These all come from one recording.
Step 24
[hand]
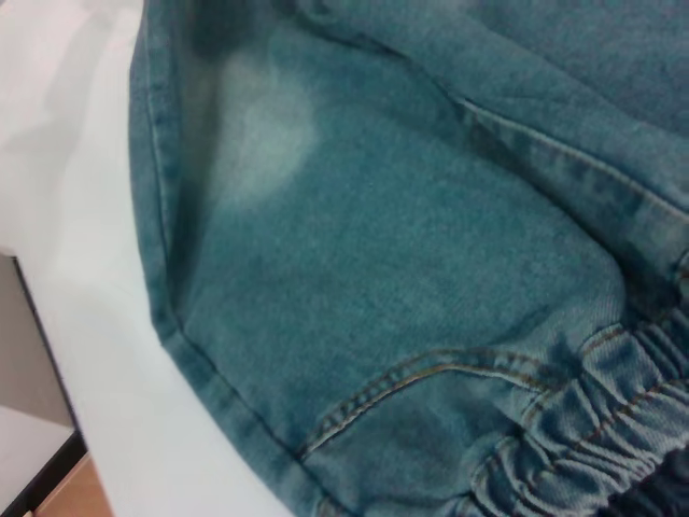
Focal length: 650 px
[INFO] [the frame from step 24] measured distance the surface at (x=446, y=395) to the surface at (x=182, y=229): 7 in.
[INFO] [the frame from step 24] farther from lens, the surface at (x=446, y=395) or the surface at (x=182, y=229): The surface at (x=182, y=229).
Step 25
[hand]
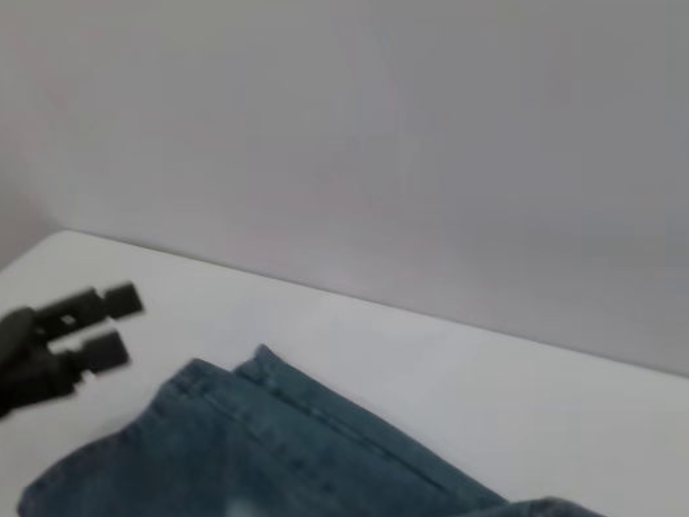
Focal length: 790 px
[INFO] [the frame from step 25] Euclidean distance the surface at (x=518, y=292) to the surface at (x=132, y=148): 14 in.
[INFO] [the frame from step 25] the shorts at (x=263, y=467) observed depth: 20 in.
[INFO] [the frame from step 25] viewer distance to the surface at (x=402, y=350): 22 in.
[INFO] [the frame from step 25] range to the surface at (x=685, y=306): 16 in.
